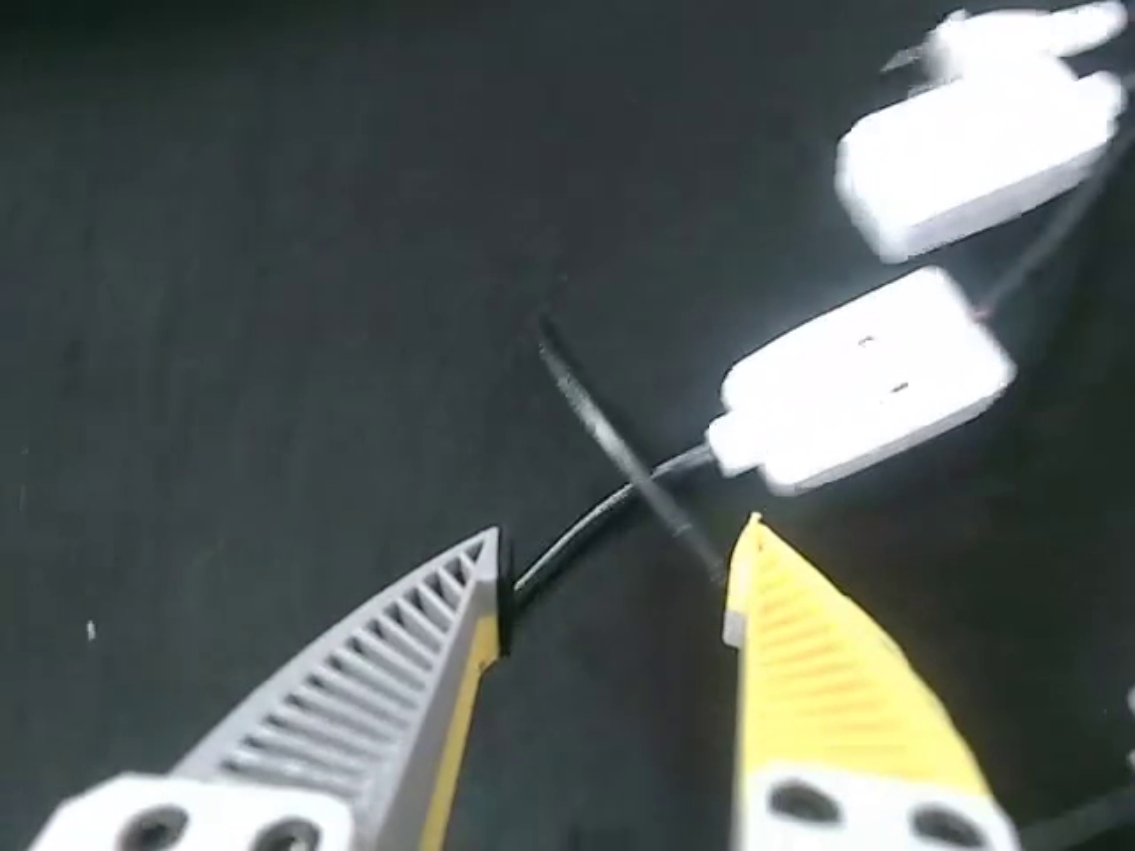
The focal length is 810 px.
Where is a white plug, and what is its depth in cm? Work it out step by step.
Position in the image: (892, 367)
Edges: (712, 453), (982, 326)
Size in pixels = sqrt((982 - 712)^2 + (453 - 326)^2) = 298 px
Physical size: about 5.9 cm
Depth = focal length * physical size / size in pixels = 810 * 5.9 / 298 = 16.0 cm
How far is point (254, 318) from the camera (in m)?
0.21
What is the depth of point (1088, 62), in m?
0.20
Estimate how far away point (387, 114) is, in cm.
23.2
